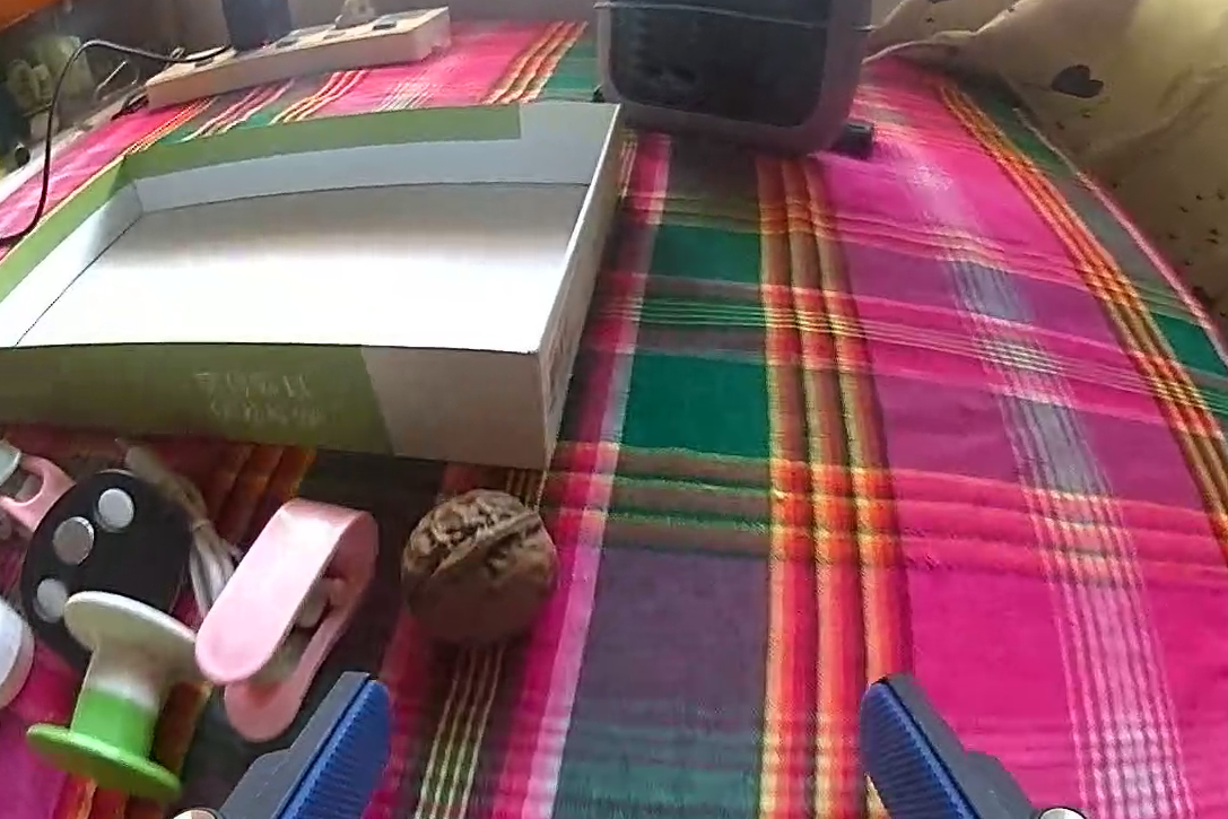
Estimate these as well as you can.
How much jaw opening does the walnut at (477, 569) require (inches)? roughly 1.1 inches
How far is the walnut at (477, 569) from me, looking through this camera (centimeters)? roughly 12.1 centimeters
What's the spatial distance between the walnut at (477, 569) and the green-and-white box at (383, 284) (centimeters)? roughly 13.0 centimeters
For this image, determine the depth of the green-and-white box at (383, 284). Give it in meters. roughly 0.208 meters
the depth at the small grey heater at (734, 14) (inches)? roughly 8.9 inches
